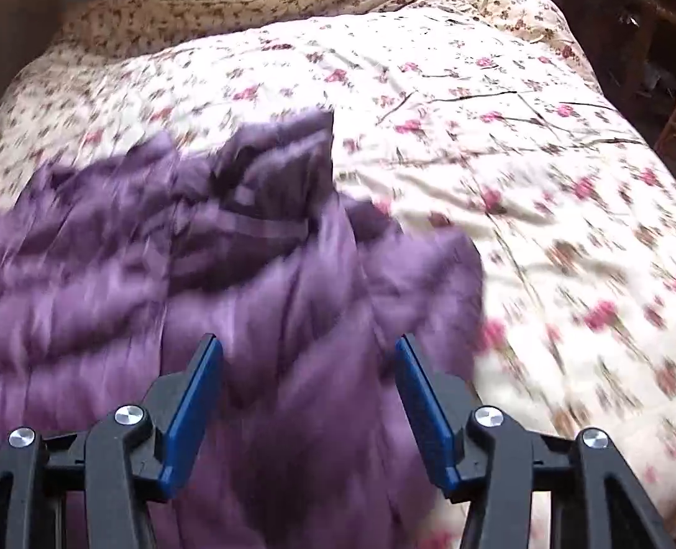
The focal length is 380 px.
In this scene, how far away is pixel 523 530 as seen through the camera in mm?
48

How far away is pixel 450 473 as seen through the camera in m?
0.07

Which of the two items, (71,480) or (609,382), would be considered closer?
(71,480)

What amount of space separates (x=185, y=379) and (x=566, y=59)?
0.79m

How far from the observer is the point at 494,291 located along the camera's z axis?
0.23m

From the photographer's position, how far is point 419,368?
0.10 m

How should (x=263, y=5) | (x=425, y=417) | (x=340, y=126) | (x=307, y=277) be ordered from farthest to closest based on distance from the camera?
(x=263, y=5) → (x=340, y=126) → (x=307, y=277) → (x=425, y=417)

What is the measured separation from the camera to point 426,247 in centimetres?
20.1

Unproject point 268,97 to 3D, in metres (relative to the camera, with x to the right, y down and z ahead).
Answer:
(-0.072, -0.190, 0.374)

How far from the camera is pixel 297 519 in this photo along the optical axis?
122 mm

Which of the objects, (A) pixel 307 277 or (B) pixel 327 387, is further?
(A) pixel 307 277

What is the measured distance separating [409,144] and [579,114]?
0.694 feet

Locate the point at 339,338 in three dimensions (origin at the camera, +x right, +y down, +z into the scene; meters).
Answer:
(0.001, 0.025, 0.148)

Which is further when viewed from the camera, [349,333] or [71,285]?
[71,285]

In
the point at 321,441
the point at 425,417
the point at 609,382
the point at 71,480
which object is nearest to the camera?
the point at 71,480

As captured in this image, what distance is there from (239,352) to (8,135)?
1.981ft

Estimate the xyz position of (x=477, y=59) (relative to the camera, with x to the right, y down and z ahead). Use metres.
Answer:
(0.177, -0.257, 0.392)

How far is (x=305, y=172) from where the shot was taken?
184 millimetres

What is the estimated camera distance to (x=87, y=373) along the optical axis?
143 mm

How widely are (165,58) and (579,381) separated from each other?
0.76 meters

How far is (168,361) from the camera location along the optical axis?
0.15 meters

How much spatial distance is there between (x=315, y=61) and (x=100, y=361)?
0.40 metres
